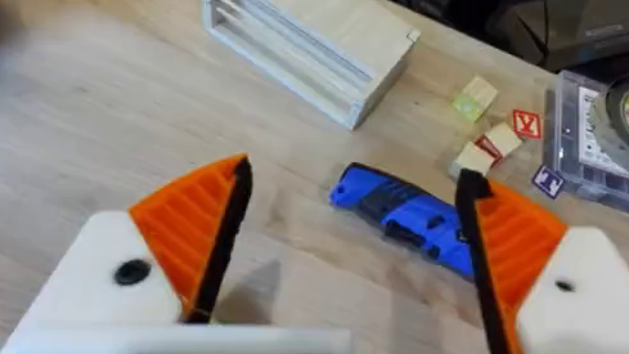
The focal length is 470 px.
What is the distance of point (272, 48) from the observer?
0.47 meters

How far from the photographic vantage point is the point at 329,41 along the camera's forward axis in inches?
17.06

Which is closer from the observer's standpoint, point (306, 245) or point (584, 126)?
point (306, 245)

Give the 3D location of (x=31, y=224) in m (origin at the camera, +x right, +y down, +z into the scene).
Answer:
(-0.218, 0.036, 0.381)

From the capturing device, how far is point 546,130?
0.49 meters

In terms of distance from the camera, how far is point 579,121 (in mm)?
467

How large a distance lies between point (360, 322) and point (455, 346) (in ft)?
0.27

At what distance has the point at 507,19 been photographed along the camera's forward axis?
174.4 cm

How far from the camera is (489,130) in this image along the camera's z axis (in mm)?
484

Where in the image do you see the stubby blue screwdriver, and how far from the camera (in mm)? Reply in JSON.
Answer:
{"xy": [405, 220], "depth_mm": 392}

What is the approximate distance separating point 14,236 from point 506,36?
5.898 ft

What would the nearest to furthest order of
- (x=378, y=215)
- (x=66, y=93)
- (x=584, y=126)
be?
(x=378, y=215) → (x=66, y=93) → (x=584, y=126)

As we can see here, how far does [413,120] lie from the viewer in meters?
0.48

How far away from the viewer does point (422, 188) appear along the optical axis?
1.462 feet

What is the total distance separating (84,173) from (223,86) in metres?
0.14

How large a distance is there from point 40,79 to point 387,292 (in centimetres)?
35.8

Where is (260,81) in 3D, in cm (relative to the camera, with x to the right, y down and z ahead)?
(-5.3, -9.5, 46.6)

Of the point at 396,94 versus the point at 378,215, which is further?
the point at 396,94
